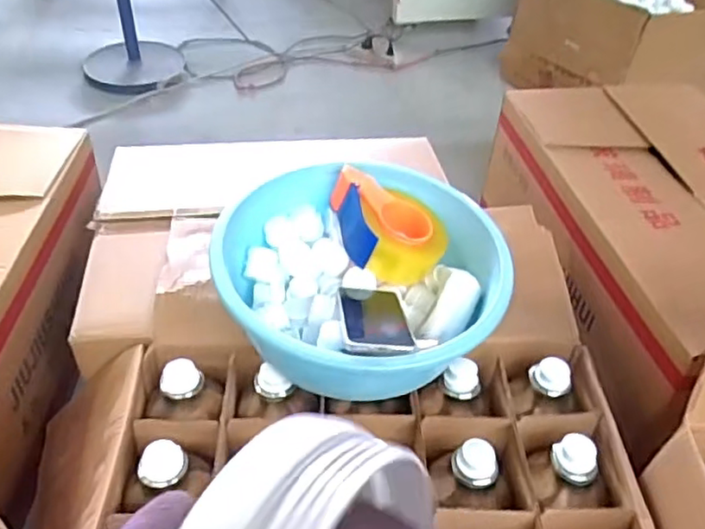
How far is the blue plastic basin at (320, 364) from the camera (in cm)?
80.9
